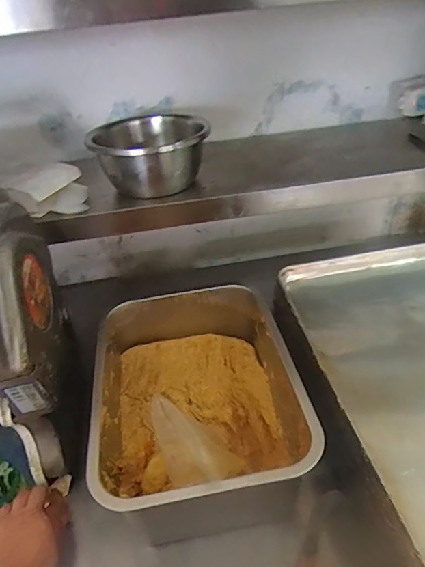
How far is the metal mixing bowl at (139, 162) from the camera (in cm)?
71.3
